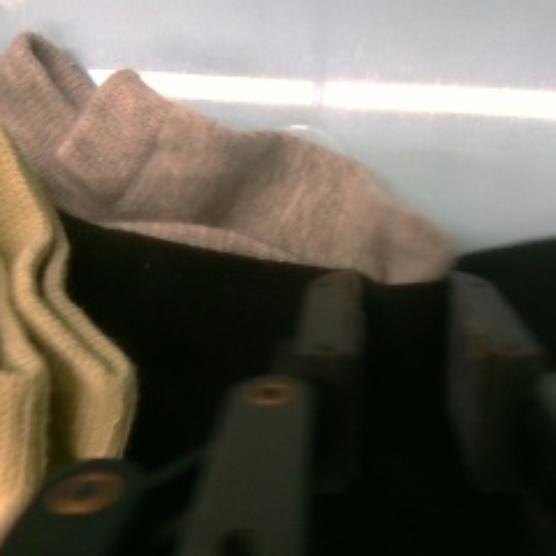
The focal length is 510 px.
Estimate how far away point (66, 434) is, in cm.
8.1
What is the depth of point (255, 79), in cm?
11.9
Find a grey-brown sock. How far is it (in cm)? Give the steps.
Pixel: (232, 184)
Edge pixels: (173, 240), (218, 125)
Size in pixels = √((218 − 173)² + (240 − 125)²) = 123 px
Actual size ≈ 2.5 cm
Depth = focal length × actual size ÷ size in pixels = 510 × 2.5 ÷ 123 = 10.4 cm
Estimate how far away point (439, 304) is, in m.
0.10
